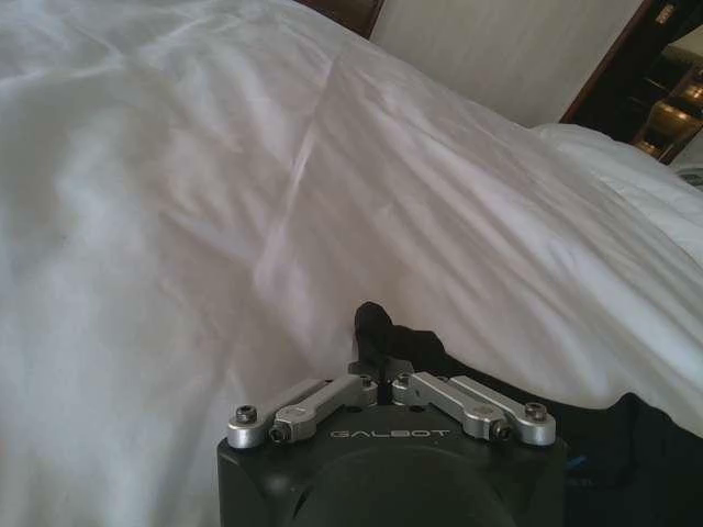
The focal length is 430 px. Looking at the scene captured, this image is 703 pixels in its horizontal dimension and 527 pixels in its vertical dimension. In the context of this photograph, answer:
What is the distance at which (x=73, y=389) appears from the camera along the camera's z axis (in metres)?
0.163

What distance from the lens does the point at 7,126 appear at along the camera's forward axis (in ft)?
0.848

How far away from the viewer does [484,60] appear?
9.779 ft

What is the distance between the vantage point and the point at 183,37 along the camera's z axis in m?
0.554

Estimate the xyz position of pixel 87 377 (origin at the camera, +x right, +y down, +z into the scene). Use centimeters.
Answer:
(-10.5, 4.2, 16.8)

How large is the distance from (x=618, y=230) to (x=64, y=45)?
0.711m

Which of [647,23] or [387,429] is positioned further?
[647,23]

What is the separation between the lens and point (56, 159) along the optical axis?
256 mm

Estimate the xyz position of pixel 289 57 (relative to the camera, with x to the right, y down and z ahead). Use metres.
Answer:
(-0.097, -0.317, 0.646)

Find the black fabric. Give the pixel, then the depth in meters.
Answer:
[615, 440], 0.278 meters

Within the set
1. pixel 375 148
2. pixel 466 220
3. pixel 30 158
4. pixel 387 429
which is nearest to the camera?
pixel 387 429

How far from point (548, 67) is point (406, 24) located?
1.042 metres

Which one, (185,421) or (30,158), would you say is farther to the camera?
(30,158)

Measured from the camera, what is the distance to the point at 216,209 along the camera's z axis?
28.0 centimetres

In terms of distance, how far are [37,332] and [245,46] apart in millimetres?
551

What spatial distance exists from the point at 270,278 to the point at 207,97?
276 mm

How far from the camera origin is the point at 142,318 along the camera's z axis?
0.645 ft

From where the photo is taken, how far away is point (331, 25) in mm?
1060
